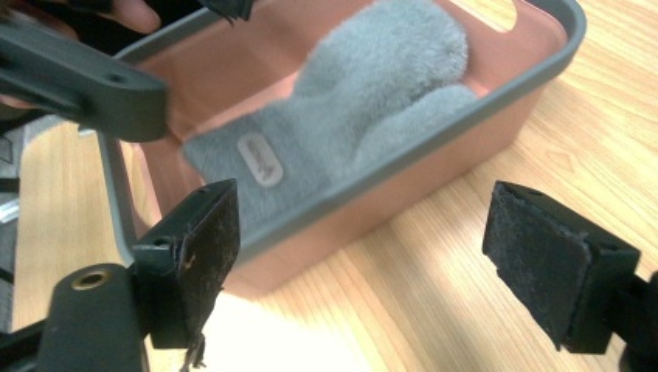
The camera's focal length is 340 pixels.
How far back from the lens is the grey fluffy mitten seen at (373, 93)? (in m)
That's 0.223m.
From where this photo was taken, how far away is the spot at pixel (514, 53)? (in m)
Estimated at 0.227m.
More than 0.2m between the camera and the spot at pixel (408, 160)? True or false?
false
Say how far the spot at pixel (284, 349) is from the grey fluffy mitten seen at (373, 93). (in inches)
Roughly 6.8in in a straight line.
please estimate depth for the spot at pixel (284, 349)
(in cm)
It's roughly 20.7cm from the lens.
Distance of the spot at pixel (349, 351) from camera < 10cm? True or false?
false
